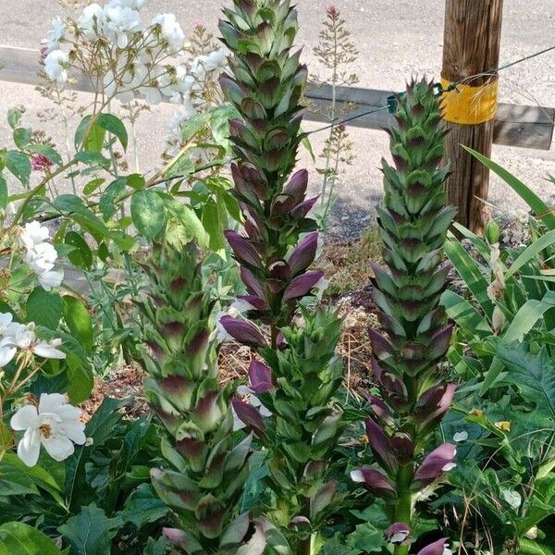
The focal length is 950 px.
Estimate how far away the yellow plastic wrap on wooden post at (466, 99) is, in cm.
407.4
